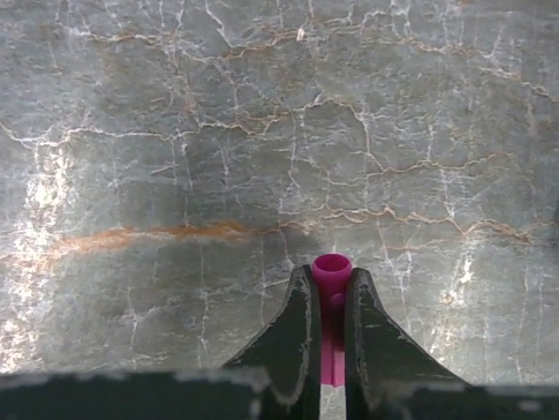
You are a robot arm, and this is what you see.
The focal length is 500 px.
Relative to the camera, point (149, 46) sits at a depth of 14.7 centimetres.
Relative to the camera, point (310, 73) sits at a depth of 15.8 centimetres.
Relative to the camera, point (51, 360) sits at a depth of 15.2 centimetres.
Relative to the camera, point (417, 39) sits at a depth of 16.5 centimetres.
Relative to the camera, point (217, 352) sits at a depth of 16.2 centimetres.
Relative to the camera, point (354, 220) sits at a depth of 16.7 centimetres.
